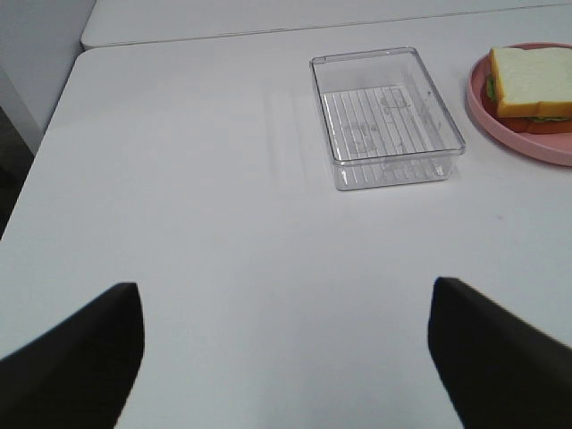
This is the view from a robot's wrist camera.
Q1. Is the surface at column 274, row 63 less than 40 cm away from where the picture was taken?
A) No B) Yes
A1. A) No

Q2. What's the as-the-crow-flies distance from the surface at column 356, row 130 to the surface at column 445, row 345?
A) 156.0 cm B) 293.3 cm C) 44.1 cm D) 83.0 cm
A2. C) 44.1 cm

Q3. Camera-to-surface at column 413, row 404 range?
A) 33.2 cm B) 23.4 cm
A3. A) 33.2 cm

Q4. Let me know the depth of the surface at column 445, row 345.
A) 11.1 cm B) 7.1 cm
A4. A) 11.1 cm

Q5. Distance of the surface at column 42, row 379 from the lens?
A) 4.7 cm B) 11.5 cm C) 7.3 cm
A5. C) 7.3 cm

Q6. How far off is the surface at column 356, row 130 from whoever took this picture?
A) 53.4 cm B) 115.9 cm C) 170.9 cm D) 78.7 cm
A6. A) 53.4 cm

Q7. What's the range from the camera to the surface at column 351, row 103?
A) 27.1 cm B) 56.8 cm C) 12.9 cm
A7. B) 56.8 cm

